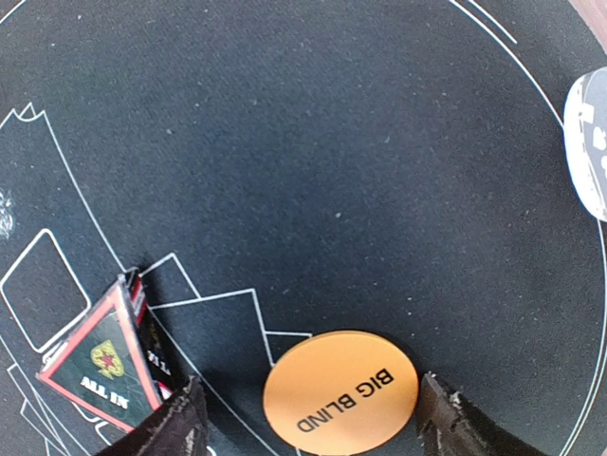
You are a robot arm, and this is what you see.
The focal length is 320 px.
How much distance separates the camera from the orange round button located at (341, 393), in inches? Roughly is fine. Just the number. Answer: 3
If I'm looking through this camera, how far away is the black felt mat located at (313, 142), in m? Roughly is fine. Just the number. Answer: 0.08
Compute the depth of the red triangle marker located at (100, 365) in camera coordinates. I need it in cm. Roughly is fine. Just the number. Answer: 8
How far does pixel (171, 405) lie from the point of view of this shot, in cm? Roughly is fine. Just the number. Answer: 7
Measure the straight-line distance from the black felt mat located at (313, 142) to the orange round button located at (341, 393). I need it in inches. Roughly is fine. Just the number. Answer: 3
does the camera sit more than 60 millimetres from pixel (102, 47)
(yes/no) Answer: Yes
